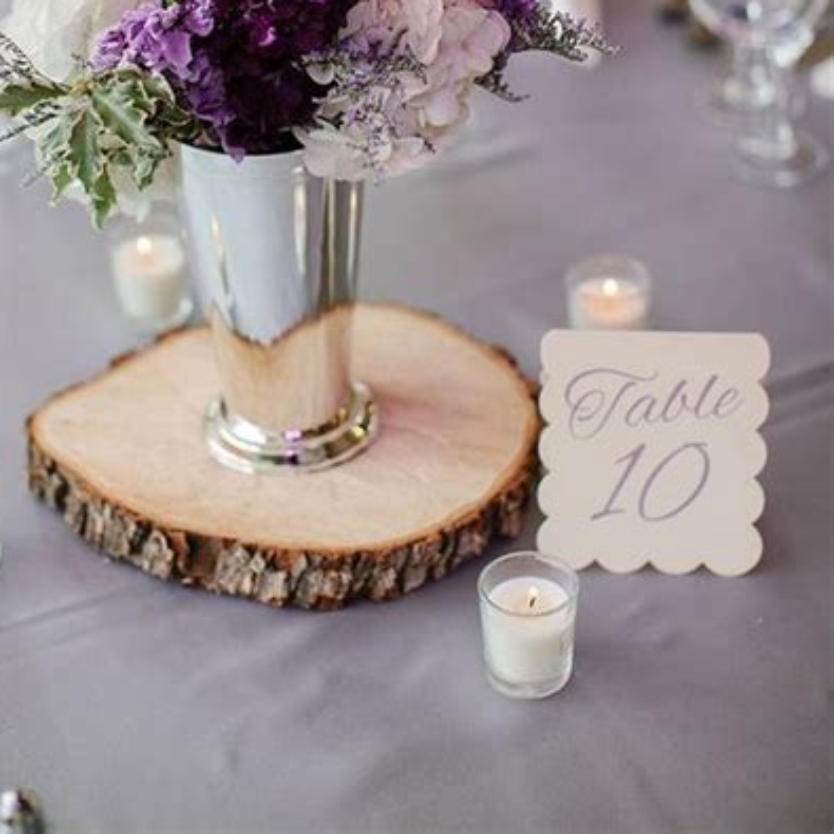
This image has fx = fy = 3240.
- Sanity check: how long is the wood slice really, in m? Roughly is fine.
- 0.3 m
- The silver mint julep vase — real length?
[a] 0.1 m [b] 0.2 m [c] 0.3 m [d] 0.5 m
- [b] 0.2 m
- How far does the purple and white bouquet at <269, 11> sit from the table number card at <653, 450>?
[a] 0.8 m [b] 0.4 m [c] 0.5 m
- [b] 0.4 m
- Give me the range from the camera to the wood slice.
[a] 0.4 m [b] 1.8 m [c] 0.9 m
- [b] 1.8 m
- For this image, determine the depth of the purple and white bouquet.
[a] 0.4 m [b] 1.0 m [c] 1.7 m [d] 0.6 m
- [c] 1.7 m
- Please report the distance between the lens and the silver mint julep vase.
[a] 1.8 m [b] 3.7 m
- [a] 1.8 m
